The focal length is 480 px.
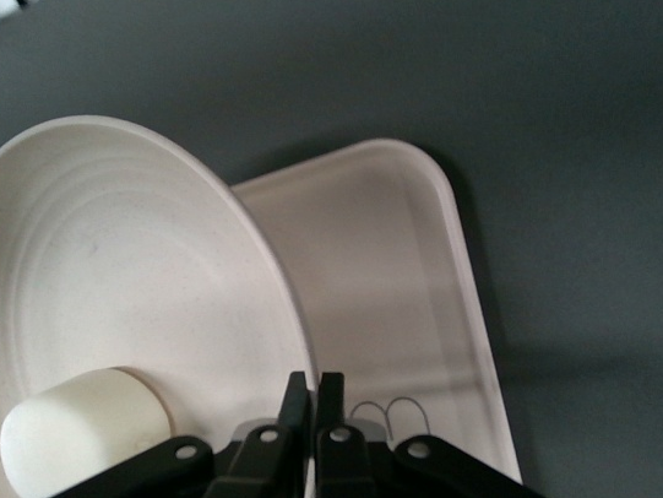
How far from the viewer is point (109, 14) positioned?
11.71 inches

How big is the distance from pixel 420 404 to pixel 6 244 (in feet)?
0.629

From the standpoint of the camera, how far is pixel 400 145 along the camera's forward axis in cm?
22.2

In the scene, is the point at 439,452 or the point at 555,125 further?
the point at 555,125

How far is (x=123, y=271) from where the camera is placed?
7.31 inches

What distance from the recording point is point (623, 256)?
0.633 feet

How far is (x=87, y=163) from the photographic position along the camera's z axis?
0.167 meters

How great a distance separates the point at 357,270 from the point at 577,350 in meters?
0.105

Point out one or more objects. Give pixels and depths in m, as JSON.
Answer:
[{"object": "tray", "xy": [370, 261], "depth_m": 0.234}, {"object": "plate", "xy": [126, 261], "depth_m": 0.184}, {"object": "bun", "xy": [76, 436], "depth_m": 0.177}]

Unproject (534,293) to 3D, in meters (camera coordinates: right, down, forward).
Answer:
(0.090, 0.020, 0.208)

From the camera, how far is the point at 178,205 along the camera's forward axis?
167 millimetres

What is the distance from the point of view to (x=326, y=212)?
0.793ft

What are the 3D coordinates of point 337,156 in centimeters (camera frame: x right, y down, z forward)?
(0.3, -4.6, 23.5)

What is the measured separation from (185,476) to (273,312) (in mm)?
70

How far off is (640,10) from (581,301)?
12.0 cm

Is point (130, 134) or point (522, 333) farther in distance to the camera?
point (522, 333)

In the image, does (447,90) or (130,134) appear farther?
(447,90)

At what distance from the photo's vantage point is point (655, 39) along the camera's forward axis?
0.602 ft
